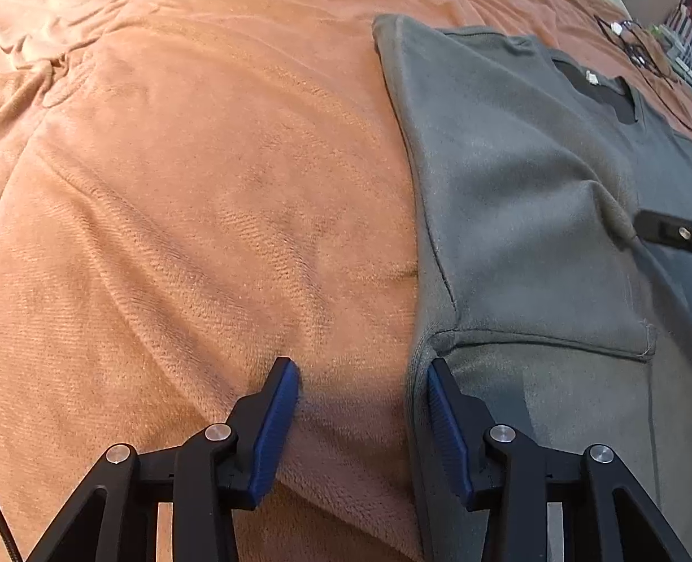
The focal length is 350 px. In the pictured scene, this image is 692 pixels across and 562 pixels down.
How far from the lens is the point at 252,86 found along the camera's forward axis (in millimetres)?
173

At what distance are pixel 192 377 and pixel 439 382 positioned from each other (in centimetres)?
8.2

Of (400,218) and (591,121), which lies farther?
(591,121)

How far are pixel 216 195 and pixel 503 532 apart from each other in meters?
0.152

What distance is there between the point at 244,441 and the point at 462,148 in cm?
15.9

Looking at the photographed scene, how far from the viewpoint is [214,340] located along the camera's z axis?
4.51 inches

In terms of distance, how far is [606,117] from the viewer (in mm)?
225

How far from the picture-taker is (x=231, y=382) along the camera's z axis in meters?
0.110

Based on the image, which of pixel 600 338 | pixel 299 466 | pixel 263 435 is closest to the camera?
pixel 263 435

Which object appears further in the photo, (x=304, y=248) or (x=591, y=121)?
(x=591, y=121)

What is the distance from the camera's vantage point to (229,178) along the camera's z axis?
145mm

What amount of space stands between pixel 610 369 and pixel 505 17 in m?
0.388

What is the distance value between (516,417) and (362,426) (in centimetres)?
6.1

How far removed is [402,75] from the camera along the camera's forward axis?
0.171 meters

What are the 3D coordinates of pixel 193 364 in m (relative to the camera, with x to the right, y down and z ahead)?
(-0.053, 0.029, 0.110)

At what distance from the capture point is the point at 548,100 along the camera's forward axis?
7.56 inches

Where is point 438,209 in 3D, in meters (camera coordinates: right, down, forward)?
(0.039, -0.030, 0.141)

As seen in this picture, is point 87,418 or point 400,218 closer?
point 87,418

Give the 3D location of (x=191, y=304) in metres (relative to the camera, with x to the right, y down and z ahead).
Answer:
(-0.057, 0.009, 0.118)

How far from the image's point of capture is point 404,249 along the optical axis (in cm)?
14.2

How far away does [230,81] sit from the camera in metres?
0.173

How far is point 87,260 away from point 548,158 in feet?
0.796

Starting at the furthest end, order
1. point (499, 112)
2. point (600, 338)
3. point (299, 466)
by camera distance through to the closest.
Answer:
point (499, 112) → point (600, 338) → point (299, 466)
